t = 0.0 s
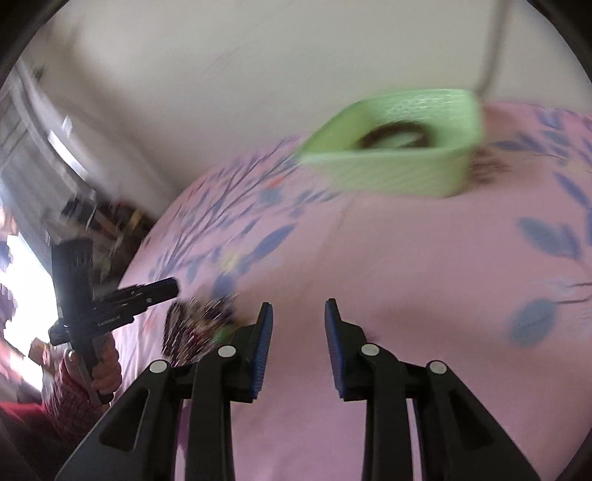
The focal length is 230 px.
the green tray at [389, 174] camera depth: 161 millimeters
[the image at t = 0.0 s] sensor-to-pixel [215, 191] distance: 460 millimeters
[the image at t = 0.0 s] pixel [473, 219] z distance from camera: 126 millimeters
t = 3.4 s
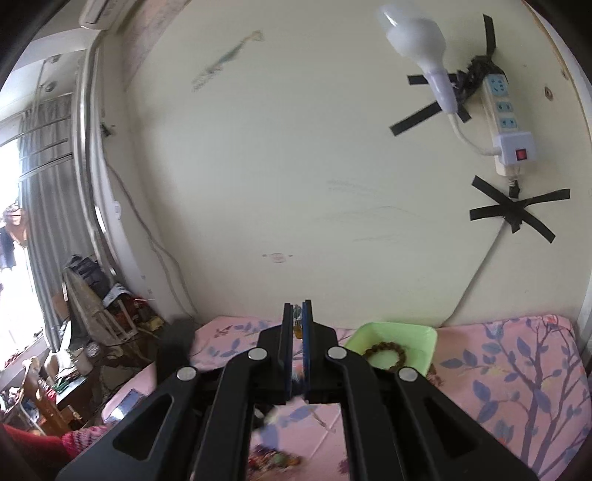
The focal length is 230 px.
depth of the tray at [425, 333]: 365 millimeters
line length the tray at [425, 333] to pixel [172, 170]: 808 millimeters
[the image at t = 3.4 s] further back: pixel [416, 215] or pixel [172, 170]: pixel [172, 170]
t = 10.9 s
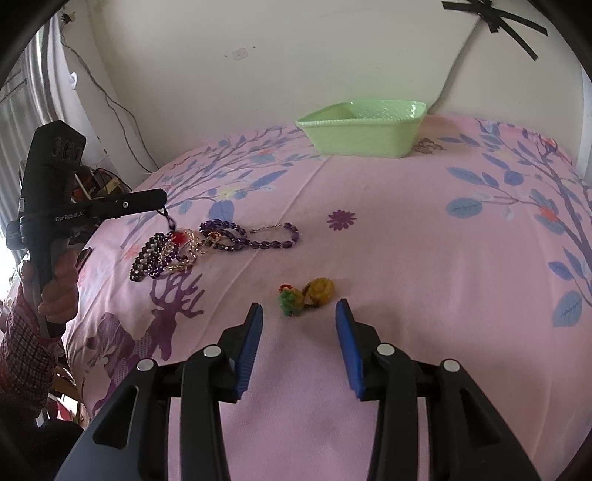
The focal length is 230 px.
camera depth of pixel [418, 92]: 289 millimeters
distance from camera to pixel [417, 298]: 122 millimeters
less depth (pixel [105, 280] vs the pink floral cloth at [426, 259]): the pink floral cloth at [426, 259]
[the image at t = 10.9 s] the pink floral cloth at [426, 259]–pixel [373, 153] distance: 175 millimeters
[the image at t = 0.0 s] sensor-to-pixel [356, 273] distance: 157 millimeters
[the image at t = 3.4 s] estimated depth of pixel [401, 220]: 359 millimeters
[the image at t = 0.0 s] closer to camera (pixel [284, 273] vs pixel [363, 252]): pixel [363, 252]
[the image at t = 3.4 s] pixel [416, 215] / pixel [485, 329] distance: 280 millimeters
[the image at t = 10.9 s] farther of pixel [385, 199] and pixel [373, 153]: pixel [373, 153]
